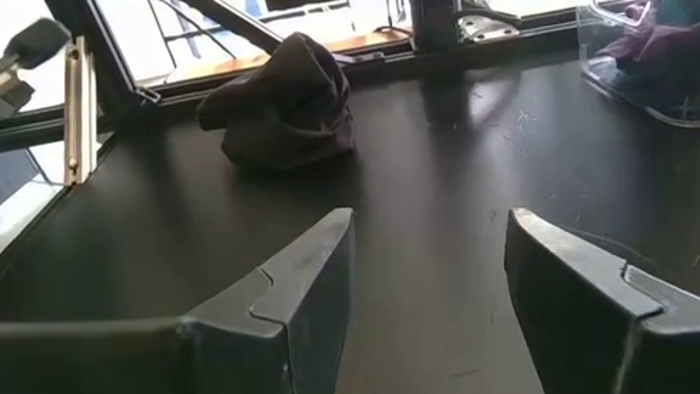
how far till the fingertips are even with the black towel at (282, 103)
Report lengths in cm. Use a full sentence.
The black towel at (282, 103) lies ahead of the gripper tips, along the gripper axis, by 25.0 cm.
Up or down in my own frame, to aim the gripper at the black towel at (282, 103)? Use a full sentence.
To aim directly at the black towel at (282, 103), the end effector must shift, in its own frame, down.
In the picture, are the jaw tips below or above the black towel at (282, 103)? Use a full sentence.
In the picture, the jaw tips are below the black towel at (282, 103).
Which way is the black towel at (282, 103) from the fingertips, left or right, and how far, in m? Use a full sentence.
The side offset from the fingertips to the black towel at (282, 103) works out to 0.092 m to the left.
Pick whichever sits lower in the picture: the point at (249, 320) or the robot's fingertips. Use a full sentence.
In the picture, the point at (249, 320) appears lower than the robot's fingertips.
